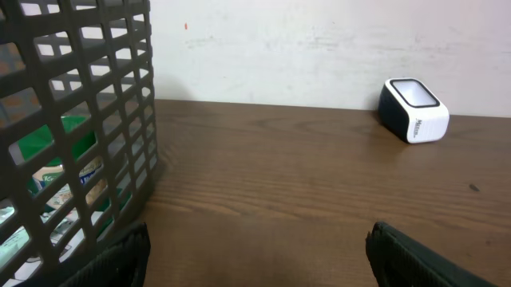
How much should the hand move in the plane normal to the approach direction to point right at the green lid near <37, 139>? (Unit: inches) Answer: Move the gripper 8.0 in to the left and 1.2 in down.
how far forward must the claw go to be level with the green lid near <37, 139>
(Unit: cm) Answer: Roughly 14.5 cm.
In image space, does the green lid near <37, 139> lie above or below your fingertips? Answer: The green lid near <37, 139> appears above the fingertips in the picture.
